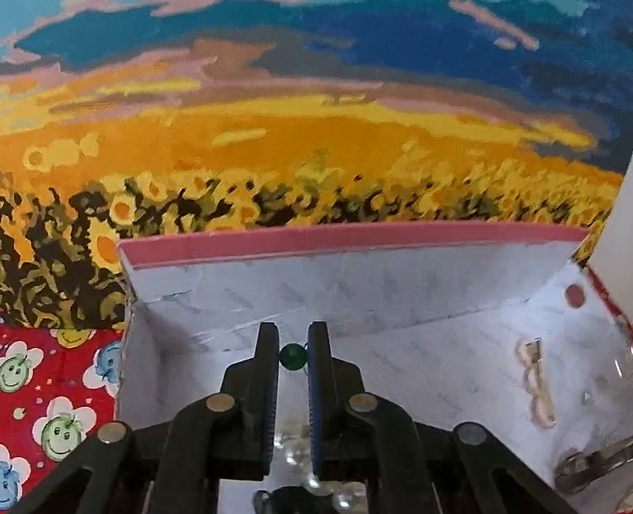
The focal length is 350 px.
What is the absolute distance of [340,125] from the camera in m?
0.147

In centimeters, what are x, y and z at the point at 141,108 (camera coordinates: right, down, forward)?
(-7.0, -6.1, 12.1)

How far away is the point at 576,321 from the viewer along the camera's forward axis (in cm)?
20.3

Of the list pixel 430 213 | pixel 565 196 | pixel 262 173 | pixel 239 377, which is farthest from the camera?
pixel 565 196

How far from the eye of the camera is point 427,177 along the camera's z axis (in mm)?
173

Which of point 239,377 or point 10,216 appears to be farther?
point 10,216

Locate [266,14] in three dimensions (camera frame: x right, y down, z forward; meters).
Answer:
(-0.018, -0.093, 0.111)

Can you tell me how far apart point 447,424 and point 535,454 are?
0.214 feet

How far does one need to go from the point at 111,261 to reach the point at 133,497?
13.4cm

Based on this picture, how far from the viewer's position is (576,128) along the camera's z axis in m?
0.174

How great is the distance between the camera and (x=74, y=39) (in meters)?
0.094

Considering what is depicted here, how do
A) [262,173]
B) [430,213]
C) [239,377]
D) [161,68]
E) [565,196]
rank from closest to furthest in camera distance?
[239,377] < [161,68] < [262,173] < [430,213] < [565,196]

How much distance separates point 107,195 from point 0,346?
142 mm

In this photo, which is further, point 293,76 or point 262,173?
point 262,173

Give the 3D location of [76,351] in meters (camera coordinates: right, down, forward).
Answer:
(-0.143, 0.059, 0.170)

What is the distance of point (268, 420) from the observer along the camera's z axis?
75 mm

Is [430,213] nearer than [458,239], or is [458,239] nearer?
[458,239]

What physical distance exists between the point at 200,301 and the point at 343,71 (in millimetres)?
121

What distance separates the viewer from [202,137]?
13.5cm

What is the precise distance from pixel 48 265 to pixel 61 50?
114mm

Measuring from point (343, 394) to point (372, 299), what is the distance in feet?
0.362

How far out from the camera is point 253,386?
0.279 feet

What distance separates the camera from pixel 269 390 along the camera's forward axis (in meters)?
0.084
